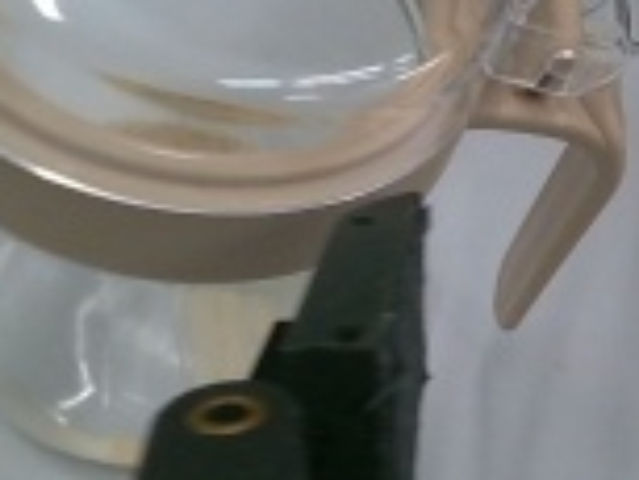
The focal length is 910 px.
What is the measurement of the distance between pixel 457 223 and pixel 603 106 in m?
0.081

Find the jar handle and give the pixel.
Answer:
[561, 185]

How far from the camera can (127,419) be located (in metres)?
0.183

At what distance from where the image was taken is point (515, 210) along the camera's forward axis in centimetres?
23.1

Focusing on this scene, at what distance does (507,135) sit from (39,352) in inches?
5.10

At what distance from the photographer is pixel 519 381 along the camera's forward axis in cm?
20.5

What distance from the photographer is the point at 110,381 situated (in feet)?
0.611

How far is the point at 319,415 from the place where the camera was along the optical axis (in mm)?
77

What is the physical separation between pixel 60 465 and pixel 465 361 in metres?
0.086

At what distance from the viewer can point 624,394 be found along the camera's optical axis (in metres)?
0.208

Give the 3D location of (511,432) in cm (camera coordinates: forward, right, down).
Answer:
(19.8, 4.3, 4.3)

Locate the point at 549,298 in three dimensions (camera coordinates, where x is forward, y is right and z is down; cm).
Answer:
(21.8, 5.7, 1.4)

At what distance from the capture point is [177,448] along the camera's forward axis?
7.1 cm

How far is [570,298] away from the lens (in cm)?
22.0
